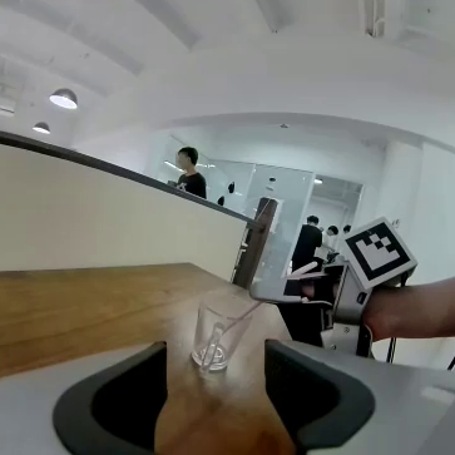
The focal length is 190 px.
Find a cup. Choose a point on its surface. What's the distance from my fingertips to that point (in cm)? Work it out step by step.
Where the fingertips would meet: pixel (236, 338), depth ≈ 11.0 cm
Cup: pixel (222, 322), depth ≈ 22.3 cm
Forward = object depth − fingertip depth = 22.3 − 11.0 = 11.3 cm
Right of the fingertips ≈ -0.9 cm
Down from the fingertips ≈ 3.3 cm
Total distance = √(forward² + right² + down²) = √(11.3² + (-0.9)² + 3.3²) = 11.8 cm
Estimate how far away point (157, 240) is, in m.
0.62
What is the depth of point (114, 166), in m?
0.45
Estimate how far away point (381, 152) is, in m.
2.48
